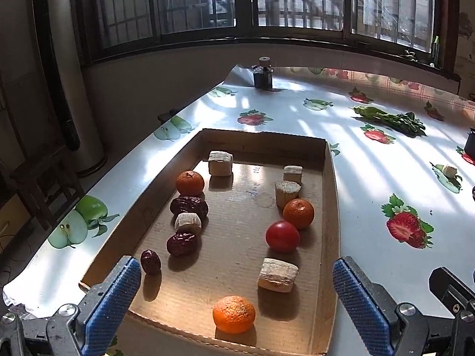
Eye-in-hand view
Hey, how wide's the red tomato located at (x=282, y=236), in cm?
3.4
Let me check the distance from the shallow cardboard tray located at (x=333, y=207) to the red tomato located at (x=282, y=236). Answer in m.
0.068
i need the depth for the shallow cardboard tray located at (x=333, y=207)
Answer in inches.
9.5
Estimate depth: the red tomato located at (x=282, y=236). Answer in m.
0.220
